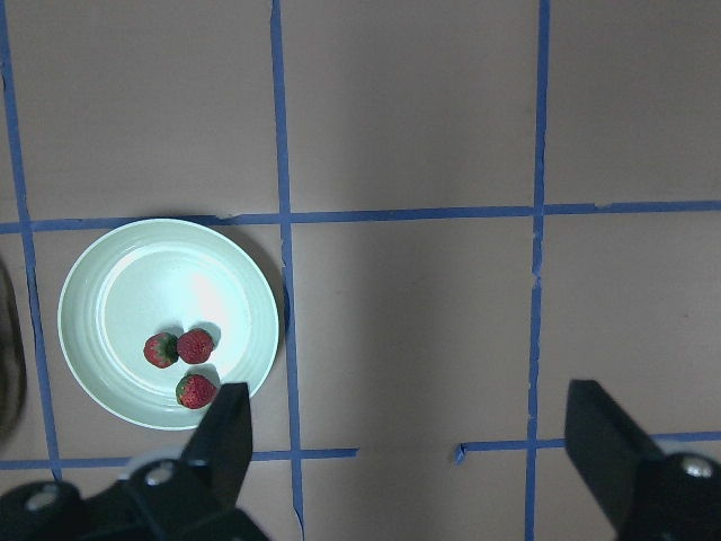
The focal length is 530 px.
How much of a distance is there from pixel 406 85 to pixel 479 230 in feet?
0.481

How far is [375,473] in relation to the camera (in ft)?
1.737

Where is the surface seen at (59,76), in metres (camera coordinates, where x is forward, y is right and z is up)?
(0.456, -0.269, 0.166)

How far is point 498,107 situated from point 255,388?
0.337 meters

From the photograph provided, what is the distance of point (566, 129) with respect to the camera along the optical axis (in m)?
0.478

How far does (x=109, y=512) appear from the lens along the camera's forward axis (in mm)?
98

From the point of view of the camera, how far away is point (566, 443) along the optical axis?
0.148 meters

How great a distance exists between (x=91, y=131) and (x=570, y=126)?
1.402 ft

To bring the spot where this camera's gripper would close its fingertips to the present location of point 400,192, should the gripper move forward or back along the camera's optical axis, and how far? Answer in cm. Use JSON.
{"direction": "forward", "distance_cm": 32.3}

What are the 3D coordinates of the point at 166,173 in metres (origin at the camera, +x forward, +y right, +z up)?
(0.472, -0.182, 0.085)

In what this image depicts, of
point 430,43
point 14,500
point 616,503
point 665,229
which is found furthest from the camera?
point 665,229

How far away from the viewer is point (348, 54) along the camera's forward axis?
46.0 centimetres

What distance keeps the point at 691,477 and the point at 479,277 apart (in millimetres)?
404

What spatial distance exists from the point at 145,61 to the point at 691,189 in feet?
1.667

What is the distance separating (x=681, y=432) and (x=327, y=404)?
363mm

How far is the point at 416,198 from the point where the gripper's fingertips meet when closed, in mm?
341

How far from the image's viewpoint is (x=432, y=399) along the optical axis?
518 millimetres

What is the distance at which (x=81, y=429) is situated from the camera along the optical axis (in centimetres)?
51.0

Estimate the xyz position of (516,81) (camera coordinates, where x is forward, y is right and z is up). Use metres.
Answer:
(0.469, 0.130, 0.165)

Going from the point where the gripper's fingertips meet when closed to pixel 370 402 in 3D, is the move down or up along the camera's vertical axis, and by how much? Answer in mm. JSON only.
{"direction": "down", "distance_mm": 93}

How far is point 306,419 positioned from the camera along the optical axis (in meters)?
0.516

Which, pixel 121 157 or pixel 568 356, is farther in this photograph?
pixel 568 356

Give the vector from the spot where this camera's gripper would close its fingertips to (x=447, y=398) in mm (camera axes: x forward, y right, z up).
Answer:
(360, 65, -90)

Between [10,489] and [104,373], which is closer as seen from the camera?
[104,373]

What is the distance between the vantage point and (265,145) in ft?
1.547

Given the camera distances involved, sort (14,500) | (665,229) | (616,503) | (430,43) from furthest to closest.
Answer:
(665,229) > (430,43) > (616,503) > (14,500)
